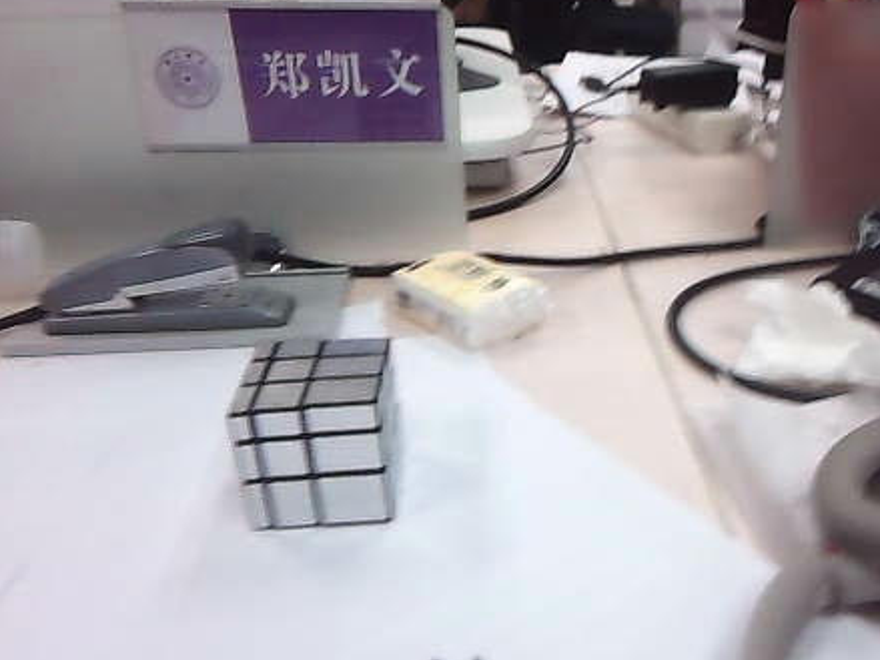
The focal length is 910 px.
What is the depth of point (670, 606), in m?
0.329
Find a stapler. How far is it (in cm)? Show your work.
Position in the image: (181, 281)
Edge pixels: (164, 238), (168, 330)
Size in the image = sqrt((168 - 164)^2 + (330 - 238)^2) = 92 px
Actual size: about 5.2 cm
Distance = focal length * actual size / size in the image = 910 * 5.2 / 92 = 51.4 cm
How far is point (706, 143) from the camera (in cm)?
82.8
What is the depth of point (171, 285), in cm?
51.5
